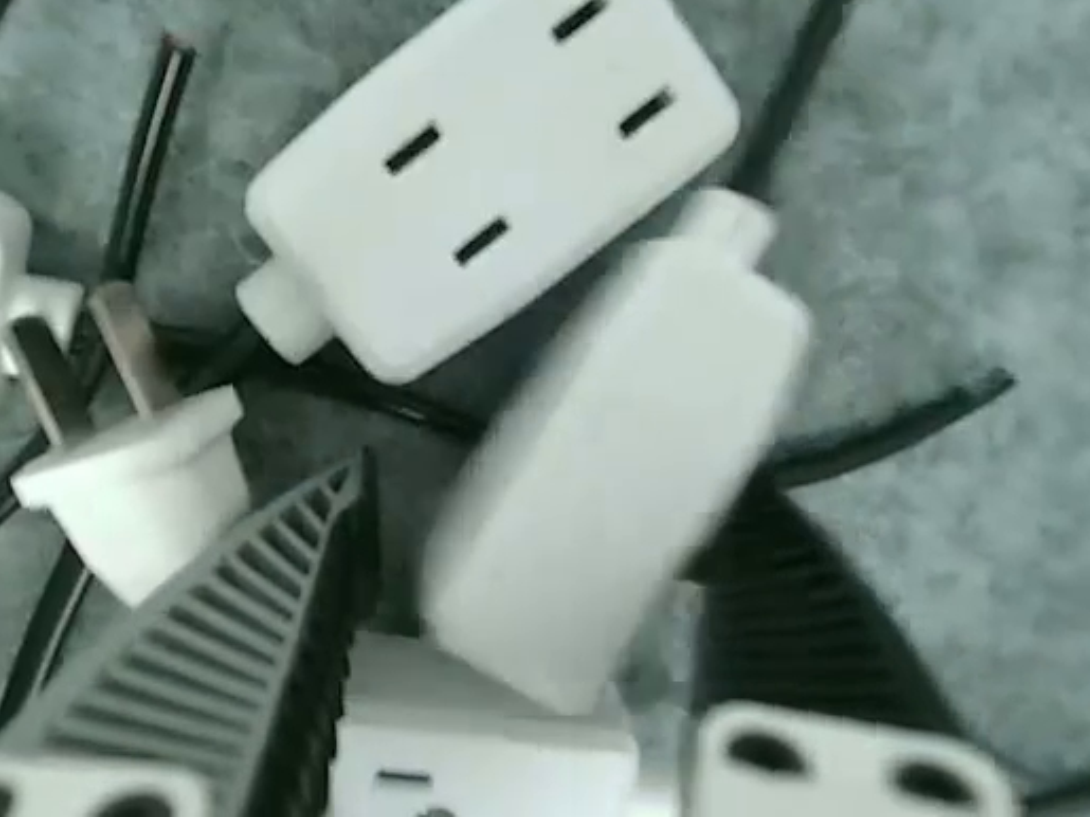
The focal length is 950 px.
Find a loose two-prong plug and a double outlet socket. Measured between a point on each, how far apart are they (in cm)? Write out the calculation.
Loose two-prong plug: pixel (134, 475), depth ≈ 10.1 cm
Double outlet socket: pixel (492, 151), depth ≈ 10.0 cm
Gap in the image plane ≈ 5.1 cm
Depth gap = 10.1 - 10.0 = 0.1 cm
Distance = √(gap in the image plane² + depth gap²) = √(5.1² + 0.1²) = 5.1 cm
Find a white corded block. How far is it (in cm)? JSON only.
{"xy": [623, 447], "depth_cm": 10.1}
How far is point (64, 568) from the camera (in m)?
0.12
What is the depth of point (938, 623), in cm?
14.2
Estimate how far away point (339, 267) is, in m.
0.10
